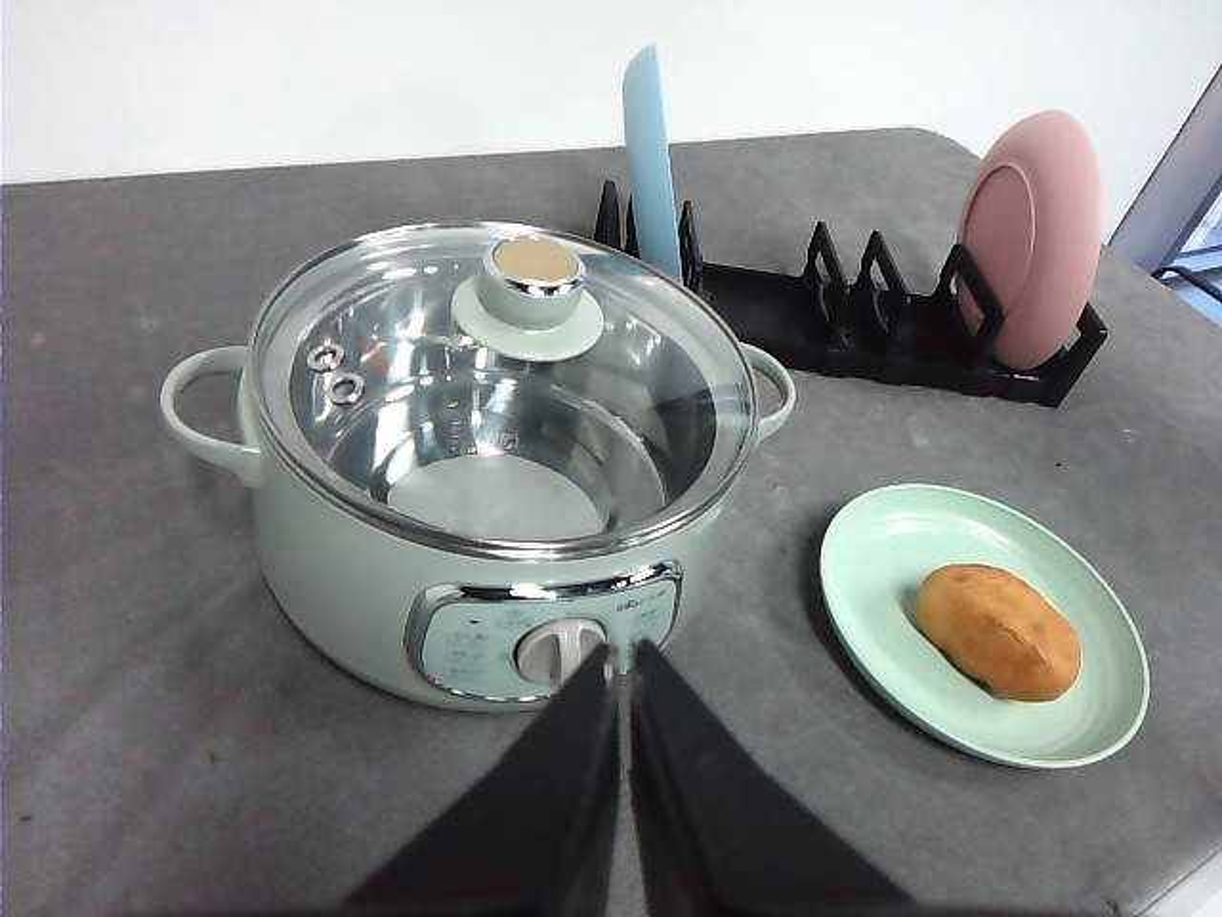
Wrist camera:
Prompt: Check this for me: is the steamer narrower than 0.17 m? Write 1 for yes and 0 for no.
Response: 0

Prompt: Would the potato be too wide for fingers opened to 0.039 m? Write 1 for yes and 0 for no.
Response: 1

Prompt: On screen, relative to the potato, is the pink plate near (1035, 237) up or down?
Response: up

